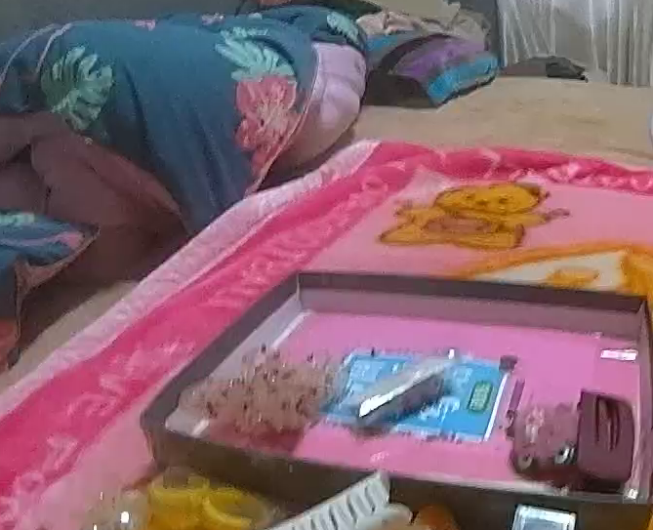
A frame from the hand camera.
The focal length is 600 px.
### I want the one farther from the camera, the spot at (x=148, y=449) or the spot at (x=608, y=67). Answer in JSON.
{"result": "spot at (x=608, y=67)"}

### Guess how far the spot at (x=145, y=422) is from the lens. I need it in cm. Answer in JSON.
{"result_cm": 35.3}

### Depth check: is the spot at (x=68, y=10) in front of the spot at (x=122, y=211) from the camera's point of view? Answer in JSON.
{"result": false}

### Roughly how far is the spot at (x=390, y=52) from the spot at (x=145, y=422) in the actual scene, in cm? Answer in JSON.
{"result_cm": 133.4}

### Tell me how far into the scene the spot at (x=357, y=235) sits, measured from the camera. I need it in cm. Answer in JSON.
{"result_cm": 69.0}

